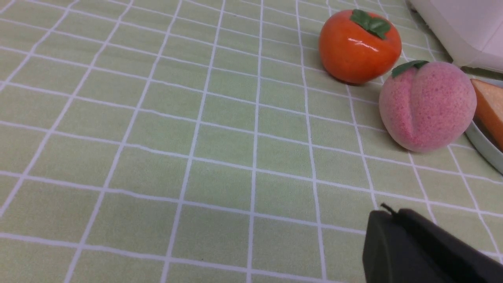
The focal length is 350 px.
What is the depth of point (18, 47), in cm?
29.6
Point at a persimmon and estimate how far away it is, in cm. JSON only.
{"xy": [359, 45], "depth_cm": 33.9}
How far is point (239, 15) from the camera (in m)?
0.423
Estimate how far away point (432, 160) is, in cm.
32.2
